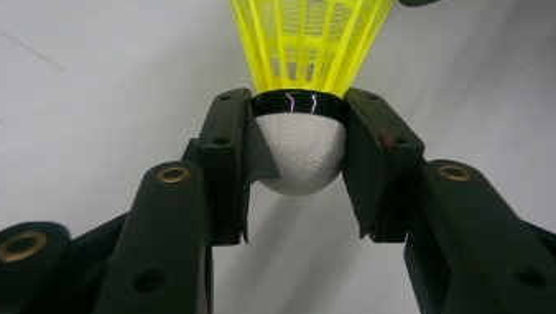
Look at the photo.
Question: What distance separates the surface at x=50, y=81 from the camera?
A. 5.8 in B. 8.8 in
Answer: A. 5.8 in

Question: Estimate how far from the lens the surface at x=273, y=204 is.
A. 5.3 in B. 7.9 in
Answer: A. 5.3 in

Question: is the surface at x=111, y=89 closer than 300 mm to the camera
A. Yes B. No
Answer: A. Yes

